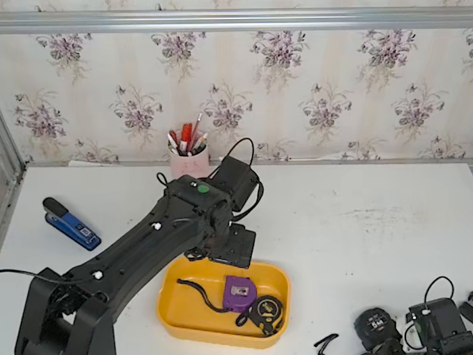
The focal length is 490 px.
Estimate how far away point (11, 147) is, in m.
1.20
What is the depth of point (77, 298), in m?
0.52
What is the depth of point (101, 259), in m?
0.54
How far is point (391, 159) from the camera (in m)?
1.27
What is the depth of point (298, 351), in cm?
92.0
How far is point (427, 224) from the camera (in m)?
1.12
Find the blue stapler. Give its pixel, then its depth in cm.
(61, 219), 108.0 cm
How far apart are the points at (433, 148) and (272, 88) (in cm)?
46.1
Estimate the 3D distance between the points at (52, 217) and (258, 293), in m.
0.50
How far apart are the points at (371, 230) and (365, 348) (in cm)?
29.0
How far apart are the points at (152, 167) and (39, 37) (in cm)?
39.2
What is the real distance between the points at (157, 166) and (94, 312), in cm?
80.9
